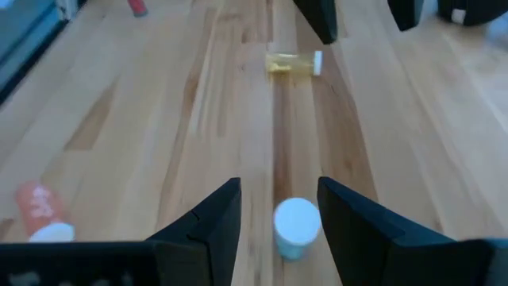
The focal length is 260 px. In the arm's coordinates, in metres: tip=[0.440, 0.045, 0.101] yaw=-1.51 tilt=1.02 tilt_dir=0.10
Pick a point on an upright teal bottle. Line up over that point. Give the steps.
Upright teal bottle: pixel (295, 227)
Where the gripper would land: (282, 226)
Error right in the image ≈ 0.007 m
Error up in the image ≈ 0.000 m
Image right, in the arm's axes = (cos(yaw), sin(yaw)) = (cos(-1.51), sin(-1.51)) = (0.061, -0.998)
Image up, in the arm's axes = (-sin(yaw), cos(yaw)) = (0.998, 0.061)
Move = error right · image right + error up · image up = 0.007 · (0.061, -0.998) + 0.000 · (0.998, 0.061) = (0.000, -0.007) m
New position = tip + move = (0.440, 0.045) + (0.000, -0.007) = (0.440, 0.038) m
Length of the move = √(0.000² + (-0.007)²) = 0.007 m
Lined up before moving (within 0.02 m)? 0.007 < 0.02, so yes
